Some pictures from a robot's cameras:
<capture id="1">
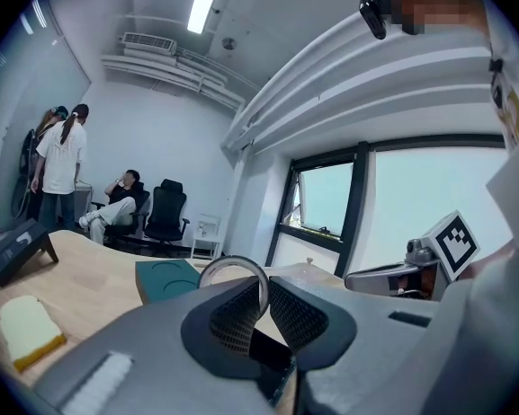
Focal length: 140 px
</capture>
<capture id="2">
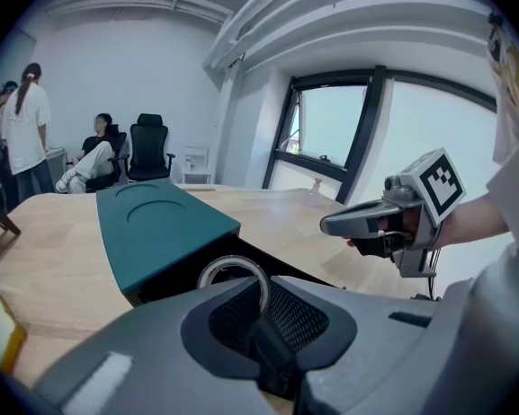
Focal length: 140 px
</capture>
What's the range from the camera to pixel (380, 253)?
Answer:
Approximately 0.15 metres
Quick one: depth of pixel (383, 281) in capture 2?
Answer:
Approximately 0.20 metres
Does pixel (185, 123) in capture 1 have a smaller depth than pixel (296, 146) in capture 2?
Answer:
No
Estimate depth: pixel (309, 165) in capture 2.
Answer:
Approximately 1.17 metres
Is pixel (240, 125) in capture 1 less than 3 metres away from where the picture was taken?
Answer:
Yes
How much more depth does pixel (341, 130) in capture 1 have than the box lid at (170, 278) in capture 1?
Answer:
Approximately 0.64 metres
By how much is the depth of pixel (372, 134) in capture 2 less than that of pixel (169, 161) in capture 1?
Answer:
1.28 metres
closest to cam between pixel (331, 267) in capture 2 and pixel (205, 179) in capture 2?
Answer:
Pixel (331, 267) in capture 2
